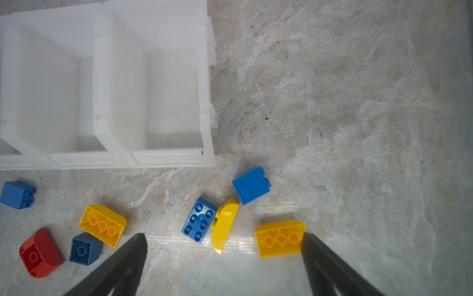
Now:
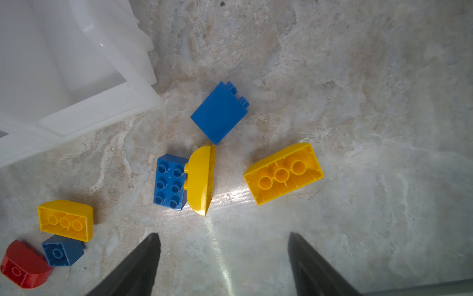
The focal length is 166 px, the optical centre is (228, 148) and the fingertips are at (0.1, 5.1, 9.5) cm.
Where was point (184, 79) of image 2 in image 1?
[229, 151]
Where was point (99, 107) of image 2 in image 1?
[176, 156]
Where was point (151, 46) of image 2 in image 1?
[216, 125]
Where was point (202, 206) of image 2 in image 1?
[221, 247]
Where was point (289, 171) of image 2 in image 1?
[287, 238]
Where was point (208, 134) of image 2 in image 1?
[241, 197]
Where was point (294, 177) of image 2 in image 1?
[289, 245]
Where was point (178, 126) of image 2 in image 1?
[215, 180]
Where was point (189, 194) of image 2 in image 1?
[213, 234]
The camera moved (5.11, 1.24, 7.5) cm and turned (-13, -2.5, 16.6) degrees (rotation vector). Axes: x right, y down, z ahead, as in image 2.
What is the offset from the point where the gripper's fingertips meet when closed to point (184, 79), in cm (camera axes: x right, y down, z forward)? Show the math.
In image 1: (229, 151)
Lens distortion: small
Corrected for the turn = (229, 151) rotated by (13, 2.5, -16.6) degrees = (232, 112)
Shift in x = 232 - 184 = 48 px
Pixels from centre = 232 - 228 = 4 px
Depth = (focal length * move right - pixels from centre * move ahead) / shift = (166 * 5.11 - 4 * 7.5) / 48 = (848.26 - 30) / 48 = 818.26 / 48 = 17.0 cm
Right of the camera ≈ -4.4 cm
Down from the camera ≈ -6.6 cm
From the fingertips = (right, down, depth) - fingertips = (-4.4, -6.6, 17.0) - (0.1, 5.1, 9.5) = (-4.5, -11.7, 7.5) cm
Between the fingers? no
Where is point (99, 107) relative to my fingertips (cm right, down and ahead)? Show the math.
In image 1: (176, 156)
Lens distortion: small
Corrected for the turn = (176, 156) rotated by (13, 2.5, -16.6) degrees = (183, 132)
Shift in x = 183 - 99 = 84 px
Pixels from centre = 183 - 228 = -45 px
Depth = (focal length * move right - pixels from centre * move ahead) / shift = (166 * 5.11 - (-45) * 7.5) / 84 = (848.26 - (-337.5)) / 84 = 1185.76 / 84 = 14.1 cm
Right of the camera ≈ -10.9 cm
Down from the camera ≈ -3.2 cm
From the fingertips = (right, down, depth) - fingertips = (-10.9, -3.2, 14.1) - (0.1, 5.1, 9.5) = (-11.0, -8.3, 4.6) cm
Between the fingers? no
